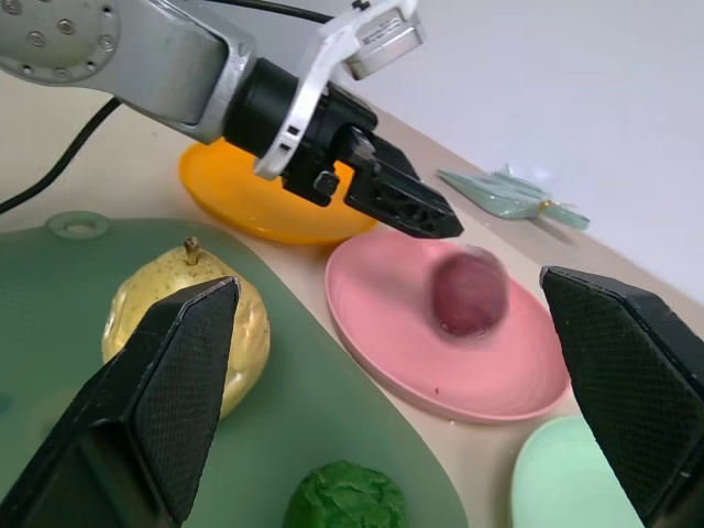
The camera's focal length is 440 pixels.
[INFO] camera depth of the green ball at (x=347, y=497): 6.1 inches
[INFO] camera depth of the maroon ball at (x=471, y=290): 13.4 inches
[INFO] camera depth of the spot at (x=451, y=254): 14.4 inches
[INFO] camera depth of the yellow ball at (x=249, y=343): 7.3 inches
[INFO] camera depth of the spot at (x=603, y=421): 3.1 inches
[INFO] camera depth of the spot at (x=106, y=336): 7.0 inches
